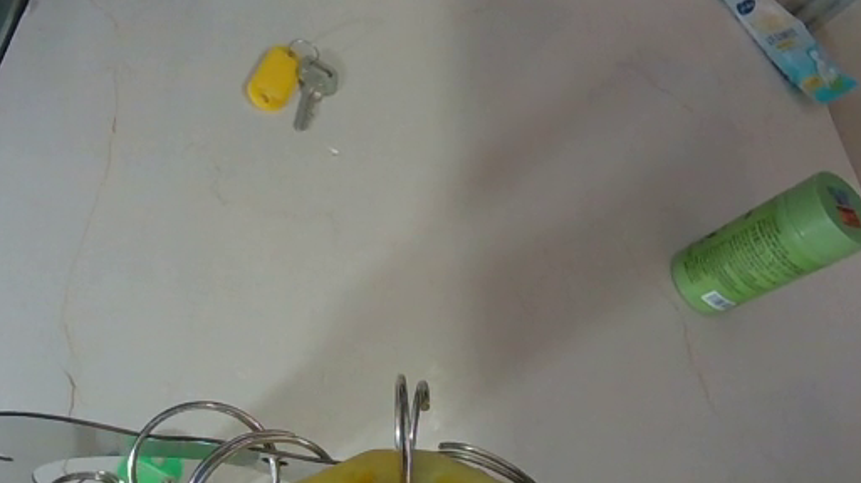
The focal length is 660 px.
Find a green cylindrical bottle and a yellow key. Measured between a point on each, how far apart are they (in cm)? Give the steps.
Green cylindrical bottle: pixel (811, 227), depth ≈ 36.1 cm
Yellow key: pixel (274, 81), depth ≈ 36.0 cm
Difference in the image plane ≈ 30.6 cm
Depth difference = 36.1 - 36.0 = 0.1 cm
Total distance = √(difference in the image plane² + depth difference²) = √(30.6² + 0.1²) = 30.6 cm
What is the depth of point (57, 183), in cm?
28.5
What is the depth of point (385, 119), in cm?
39.0
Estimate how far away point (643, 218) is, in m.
0.457
